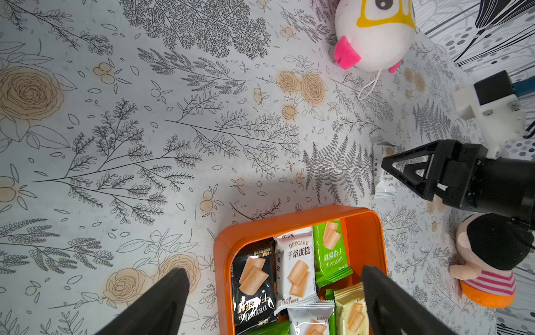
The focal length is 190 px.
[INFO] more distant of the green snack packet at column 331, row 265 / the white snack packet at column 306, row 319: The green snack packet.
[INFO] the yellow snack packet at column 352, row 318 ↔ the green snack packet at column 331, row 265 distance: 5.8 centimetres.
